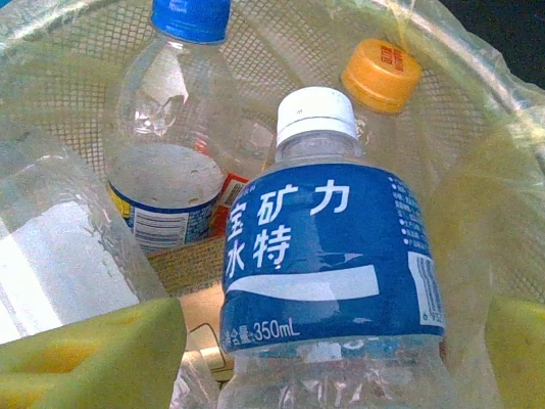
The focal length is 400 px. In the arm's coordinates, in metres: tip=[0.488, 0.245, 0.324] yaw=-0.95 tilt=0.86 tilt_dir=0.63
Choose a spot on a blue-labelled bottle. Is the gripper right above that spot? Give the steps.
Blue-labelled bottle: pixel (332, 321)
Going straight down, the gripper lands at: (334, 317)
Gap right in the picture ≈ 0.000 m
Gap up in the picture ≈ -0.001 m
Picture right, in the arm's axes = (cos(yaw), sin(yaw)) = (cos(-0.95), sin(-0.95)) = (0.582, -0.813)
Picture up, in the arm's axes = (-sin(yaw), cos(yaw)) = (0.813, 0.582)
Move = gap right × picture right + gap up × picture up = 0.000 × (0.582, -0.813) + (-0.001) × (0.813, 0.582) = (-0.001, -0.001) m
Goal = tip + move = (0.488, 0.245) + (-0.001, -0.001) = (0.487, 0.244) m
Length of the move = √((-0.001)² + (-0.001)²) = 0.001 m
Lined up (within 0.02 m)? 0.001 < 0.02, so yes
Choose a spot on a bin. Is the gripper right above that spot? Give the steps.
Bin: pixel (525, 225)
Going straight down, the gripper lands at: (334, 317)
Gap right in the picture ≈ 0.069 m
Gap up in the picture ≈ 0.032 m
Picture right, in the arm's axes = (cos(yaw), sin(yaw)) = (cos(-0.95), sin(-0.95)) = (0.582, -0.813)
Picture up, in the arm's axes = (-sin(yaw), cos(yaw)) = (0.813, 0.582)
Move = gap right × picture right + gap up × picture up = 0.069 × (0.582, -0.813) + 0.032 × (0.813, 0.582) = (0.066, -0.037) m
Goal = tip + move = (0.488, 0.245) + (0.066, -0.037) = (0.554, 0.208) m
Length of the move = √(0.066² + (-0.037)²) = 0.076 m
Lined up (within 0.02 m)? 0.076 ≥ 0.02, so no
